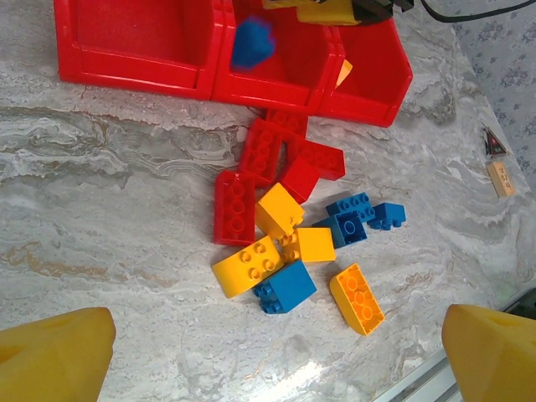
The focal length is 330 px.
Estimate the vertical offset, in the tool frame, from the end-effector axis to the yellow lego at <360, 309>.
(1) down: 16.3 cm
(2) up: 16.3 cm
1
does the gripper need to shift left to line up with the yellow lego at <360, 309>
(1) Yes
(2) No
2
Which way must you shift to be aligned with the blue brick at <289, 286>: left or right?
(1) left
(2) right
2
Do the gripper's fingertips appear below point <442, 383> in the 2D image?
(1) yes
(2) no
2
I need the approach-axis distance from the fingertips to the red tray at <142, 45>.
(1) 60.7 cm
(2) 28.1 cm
2
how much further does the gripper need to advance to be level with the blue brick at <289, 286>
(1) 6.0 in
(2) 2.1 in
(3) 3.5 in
1
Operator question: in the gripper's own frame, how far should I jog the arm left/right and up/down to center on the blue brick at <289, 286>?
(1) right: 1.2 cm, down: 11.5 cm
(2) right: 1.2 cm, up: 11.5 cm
1
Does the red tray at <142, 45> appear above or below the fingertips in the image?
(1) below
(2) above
2
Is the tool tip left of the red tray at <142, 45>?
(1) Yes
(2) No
2
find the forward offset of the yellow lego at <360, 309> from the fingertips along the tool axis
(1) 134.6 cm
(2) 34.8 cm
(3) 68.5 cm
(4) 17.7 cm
4
